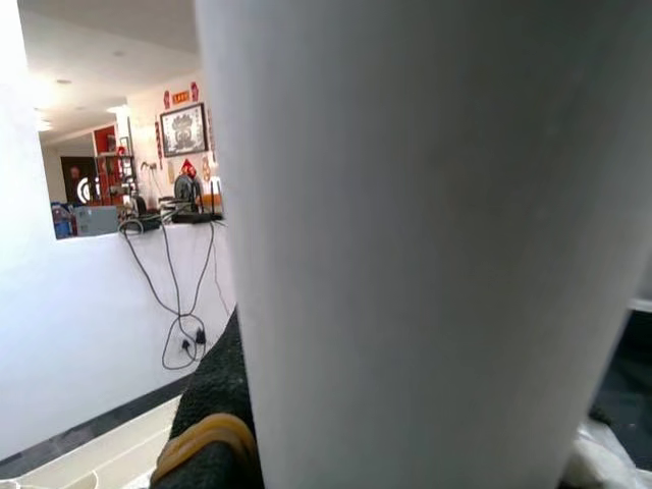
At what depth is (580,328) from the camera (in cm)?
5.1

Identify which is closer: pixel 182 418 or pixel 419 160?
pixel 419 160

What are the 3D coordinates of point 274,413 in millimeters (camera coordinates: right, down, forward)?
(-8, 26, 63)

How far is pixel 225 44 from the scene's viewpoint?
5.0 centimetres

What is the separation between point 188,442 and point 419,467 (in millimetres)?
37

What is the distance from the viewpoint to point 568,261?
4.7 centimetres

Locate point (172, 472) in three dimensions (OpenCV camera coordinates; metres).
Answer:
(-0.024, 0.036, 0.063)

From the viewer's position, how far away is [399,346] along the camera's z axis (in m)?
0.05

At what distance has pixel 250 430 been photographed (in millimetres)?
70

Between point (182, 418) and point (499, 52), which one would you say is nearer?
point (499, 52)

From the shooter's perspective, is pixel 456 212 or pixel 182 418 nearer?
pixel 456 212

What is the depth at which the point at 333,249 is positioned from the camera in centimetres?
5.0

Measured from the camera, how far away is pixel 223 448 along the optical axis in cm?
6.7

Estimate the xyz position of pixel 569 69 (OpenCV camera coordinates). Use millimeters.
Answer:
(25, -18, 43)

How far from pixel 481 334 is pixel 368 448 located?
24 mm

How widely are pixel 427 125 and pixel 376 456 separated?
0.05m

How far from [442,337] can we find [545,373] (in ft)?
0.05

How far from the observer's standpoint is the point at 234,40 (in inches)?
1.92

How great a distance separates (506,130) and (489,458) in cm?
4.4

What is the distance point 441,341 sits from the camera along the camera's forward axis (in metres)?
0.05
